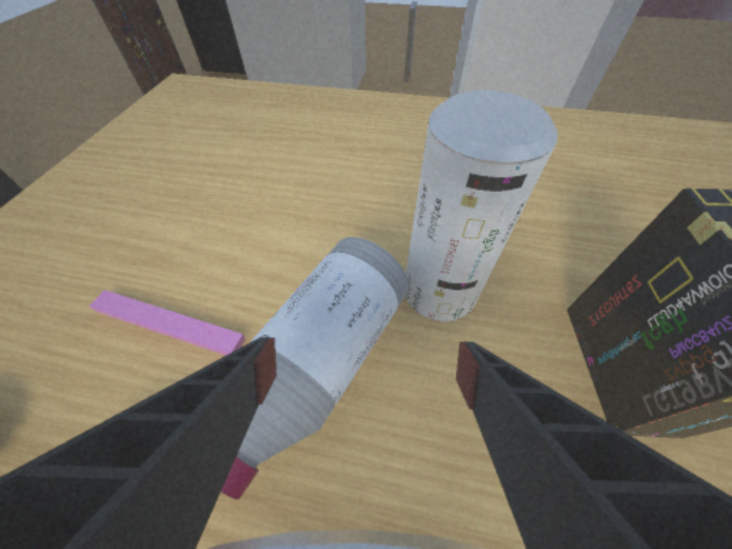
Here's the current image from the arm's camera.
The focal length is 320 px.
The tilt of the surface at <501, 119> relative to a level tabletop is 0°.
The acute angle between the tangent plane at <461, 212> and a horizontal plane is 90°.
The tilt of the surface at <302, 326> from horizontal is 1°.
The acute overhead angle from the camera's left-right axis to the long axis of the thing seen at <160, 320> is 18°.
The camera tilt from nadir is 36°.
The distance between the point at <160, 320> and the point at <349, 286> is 14 centimetres.
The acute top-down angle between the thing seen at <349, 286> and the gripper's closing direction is 60°.
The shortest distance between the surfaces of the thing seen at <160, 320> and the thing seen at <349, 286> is 3 centimetres.
